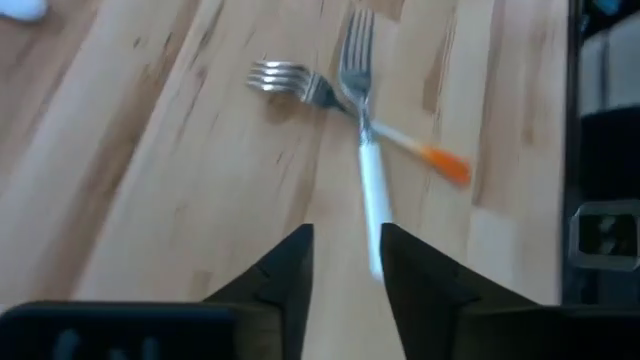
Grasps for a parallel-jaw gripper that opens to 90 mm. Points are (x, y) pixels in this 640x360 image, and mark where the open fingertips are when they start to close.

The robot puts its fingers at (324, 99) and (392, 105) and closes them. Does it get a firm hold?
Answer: No

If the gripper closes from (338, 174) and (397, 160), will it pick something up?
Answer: Yes

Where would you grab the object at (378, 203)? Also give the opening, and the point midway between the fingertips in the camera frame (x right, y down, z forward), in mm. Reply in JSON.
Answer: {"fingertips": [[344, 169], [393, 166]], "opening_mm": 37, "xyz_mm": [31, -10, 212]}

